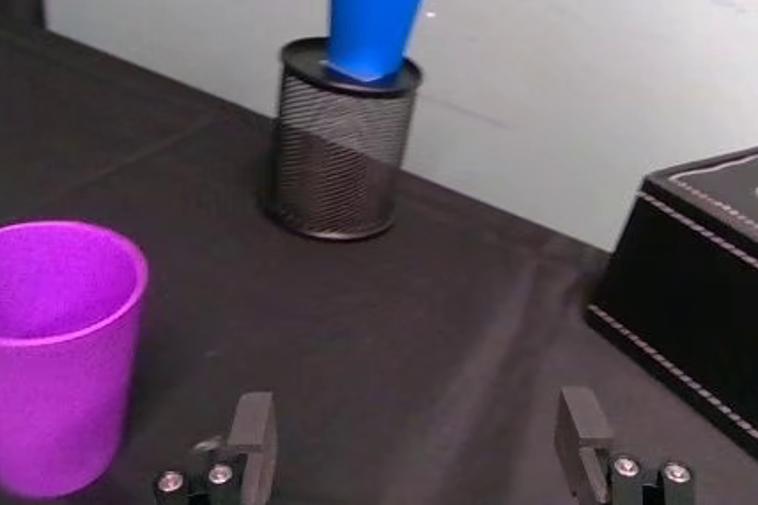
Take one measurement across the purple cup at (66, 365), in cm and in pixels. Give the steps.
Physical span ≈ 9.2 cm
Opposite edges: (10, 225), (107, 464)
Span in pixels = √((107 − 10)² + (464 − 225)²) = 258 px
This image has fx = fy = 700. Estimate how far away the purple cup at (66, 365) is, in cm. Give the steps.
Distance = focal length × physical span ÷ span in pixels = 700 × 9.2 ÷ 258 = 25.0 cm
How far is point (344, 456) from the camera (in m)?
0.28
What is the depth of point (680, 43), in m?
0.63
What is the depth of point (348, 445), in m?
0.29
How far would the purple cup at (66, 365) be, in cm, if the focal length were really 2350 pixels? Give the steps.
Distance = focal length × physical span ÷ span in pixels = 2350 × 9.2 ÷ 258 = 83.8 cm
